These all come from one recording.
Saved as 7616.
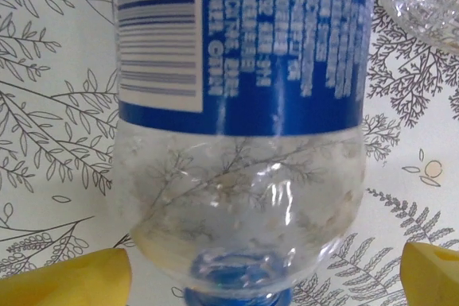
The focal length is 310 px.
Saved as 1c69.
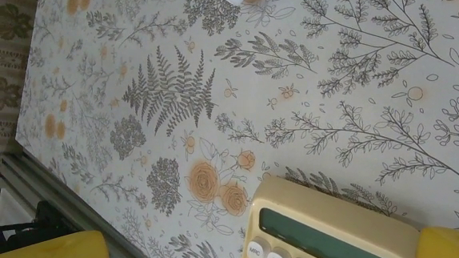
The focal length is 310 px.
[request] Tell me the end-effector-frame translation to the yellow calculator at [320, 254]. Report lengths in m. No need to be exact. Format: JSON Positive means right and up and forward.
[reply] {"right_m": 0.04, "up_m": -0.10, "forward_m": 0.09}
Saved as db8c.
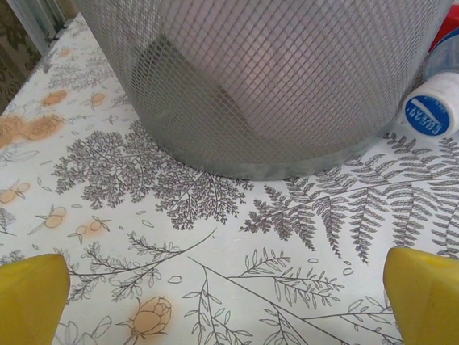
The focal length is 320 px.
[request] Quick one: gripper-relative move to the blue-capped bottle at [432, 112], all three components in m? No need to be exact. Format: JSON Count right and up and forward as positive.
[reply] {"right_m": 0.11, "up_m": 0.02, "forward_m": 0.09}
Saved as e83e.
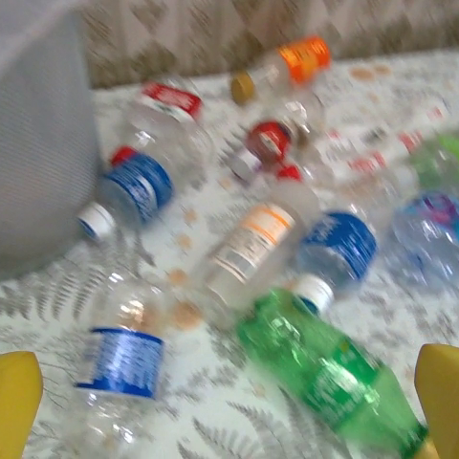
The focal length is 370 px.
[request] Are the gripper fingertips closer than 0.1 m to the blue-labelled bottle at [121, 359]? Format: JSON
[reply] {"estimate": false}
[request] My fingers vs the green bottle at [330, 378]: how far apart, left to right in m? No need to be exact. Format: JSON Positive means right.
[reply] {"right_m": 0.07}
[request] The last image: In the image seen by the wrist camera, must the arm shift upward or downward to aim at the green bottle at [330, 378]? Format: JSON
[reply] {"estimate": "down"}
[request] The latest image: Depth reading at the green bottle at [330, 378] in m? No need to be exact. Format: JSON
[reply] {"estimate_m": 0.25}
